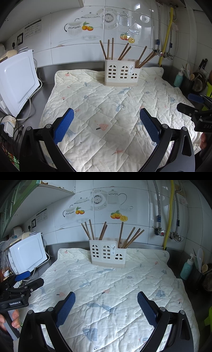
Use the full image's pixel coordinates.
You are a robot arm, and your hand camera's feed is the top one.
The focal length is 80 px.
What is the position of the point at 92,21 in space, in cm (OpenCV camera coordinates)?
(-8.2, -36.0, 34.8)

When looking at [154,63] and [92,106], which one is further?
[154,63]

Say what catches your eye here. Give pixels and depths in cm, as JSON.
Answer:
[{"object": "quilted mat", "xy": [106, 105], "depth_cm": 30.7}]

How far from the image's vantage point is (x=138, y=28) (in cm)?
40.1

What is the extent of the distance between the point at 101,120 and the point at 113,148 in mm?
102

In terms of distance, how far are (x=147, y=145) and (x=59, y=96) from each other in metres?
0.400

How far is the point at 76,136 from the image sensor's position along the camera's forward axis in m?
0.186

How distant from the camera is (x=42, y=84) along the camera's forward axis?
0.438m

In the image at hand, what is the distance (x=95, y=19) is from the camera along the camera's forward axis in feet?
1.130

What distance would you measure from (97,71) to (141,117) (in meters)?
0.382

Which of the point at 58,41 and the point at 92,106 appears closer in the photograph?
the point at 92,106

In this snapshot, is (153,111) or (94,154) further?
(153,111)

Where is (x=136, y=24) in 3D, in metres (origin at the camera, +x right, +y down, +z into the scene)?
(0.192, -0.387, 0.386)

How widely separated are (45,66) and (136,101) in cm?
57.4

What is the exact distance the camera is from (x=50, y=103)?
29.0cm

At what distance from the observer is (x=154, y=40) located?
1.481 feet

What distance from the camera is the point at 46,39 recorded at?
0.337m

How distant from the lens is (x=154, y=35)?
433 millimetres
